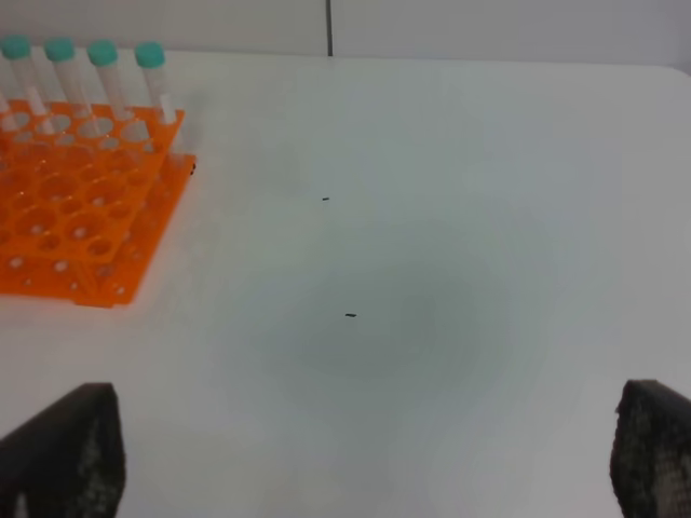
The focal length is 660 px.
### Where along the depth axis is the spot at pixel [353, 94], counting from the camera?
0.650 metres

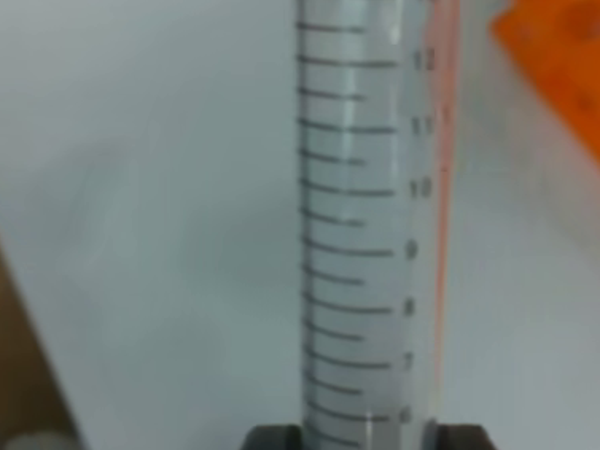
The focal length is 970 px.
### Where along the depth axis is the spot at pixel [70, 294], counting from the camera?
0.389 metres

